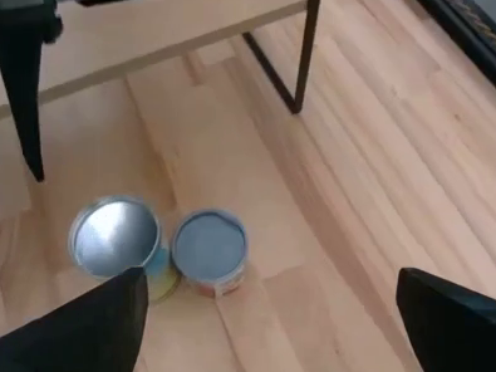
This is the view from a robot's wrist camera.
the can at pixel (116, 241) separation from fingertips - 22 cm
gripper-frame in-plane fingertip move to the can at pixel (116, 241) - 10 cm left; 7 cm down
